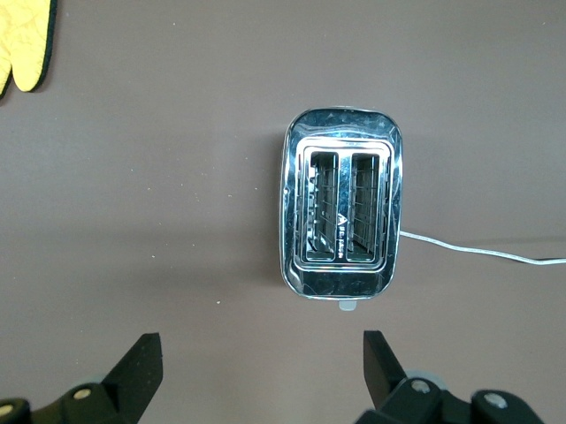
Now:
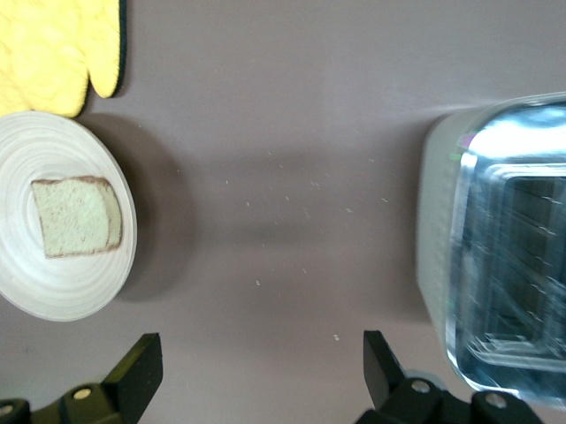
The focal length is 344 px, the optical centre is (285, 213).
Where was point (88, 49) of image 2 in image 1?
[14, 49]
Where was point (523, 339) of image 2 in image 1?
[325, 256]
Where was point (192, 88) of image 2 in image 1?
[108, 93]
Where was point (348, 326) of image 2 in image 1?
[227, 291]
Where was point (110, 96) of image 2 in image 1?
[30, 91]
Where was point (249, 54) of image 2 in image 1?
[158, 73]
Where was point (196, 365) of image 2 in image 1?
[89, 338]
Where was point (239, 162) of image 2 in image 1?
[143, 154]
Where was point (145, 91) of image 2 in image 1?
[65, 91]
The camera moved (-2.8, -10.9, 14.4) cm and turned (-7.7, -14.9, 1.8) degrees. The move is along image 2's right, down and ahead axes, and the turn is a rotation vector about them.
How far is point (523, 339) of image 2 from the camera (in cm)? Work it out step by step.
Match in image 1: (325, 256)
Lens distortion: small
With the camera's turn undone = (325, 256) rotated by (7.7, 14.9, -1.8) degrees = (421, 208)
Shift in y = 208 - 339 = -131 px
Pixels from centre = 208 - 213 = -5 px
Depth = (focal length * move down - pixels from centre * move ahead) / shift = (344 * (-10.9) - (-5) * 14.4) / (-131) = (-3749.6 - (-72)) / (-131) = -3677.6 / (-131) = 28.1 cm
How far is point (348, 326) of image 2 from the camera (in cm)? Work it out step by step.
Match in image 1: (227, 291)
Lens distortion: small
With the camera's turn undone = (227, 291) rotated by (7.7, 14.9, -1.8) degrees = (319, 243)
Shift in y = 243 - 326 = -83 px
Pixels from centre = 243 - 213 = 30 px
Depth = (focal length * move down - pixels from centre * move ahead) / shift = (344 * (-10.9) - 30 * 14.4) / (-83) = (-3749.6 - 432) / (-83) = -4181.6 / (-83) = 50.4 cm
